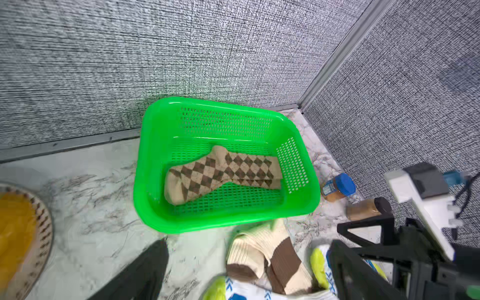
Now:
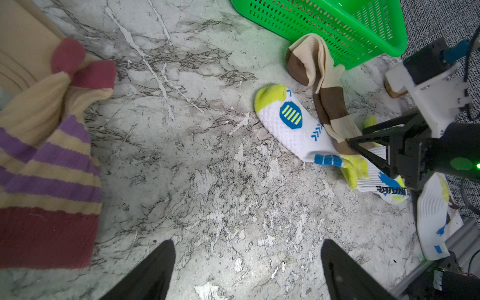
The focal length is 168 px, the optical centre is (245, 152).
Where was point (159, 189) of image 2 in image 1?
out of view
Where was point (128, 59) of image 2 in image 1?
out of view
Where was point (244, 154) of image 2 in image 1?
out of view
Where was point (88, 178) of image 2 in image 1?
out of view
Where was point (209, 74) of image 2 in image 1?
out of view
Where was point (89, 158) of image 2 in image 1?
out of view
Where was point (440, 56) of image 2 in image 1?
moved
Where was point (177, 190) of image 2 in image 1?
out of view
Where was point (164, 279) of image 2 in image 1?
on the gripper
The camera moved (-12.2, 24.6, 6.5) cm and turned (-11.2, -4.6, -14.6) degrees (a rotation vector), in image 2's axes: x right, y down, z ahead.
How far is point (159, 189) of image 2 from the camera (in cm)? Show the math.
Match in image 1: out of view, so can't triangulate
Depth ≈ 18.8 cm
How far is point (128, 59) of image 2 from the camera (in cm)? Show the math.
Match in image 1: out of view, so can't triangulate
Depth ≈ 20.5 cm
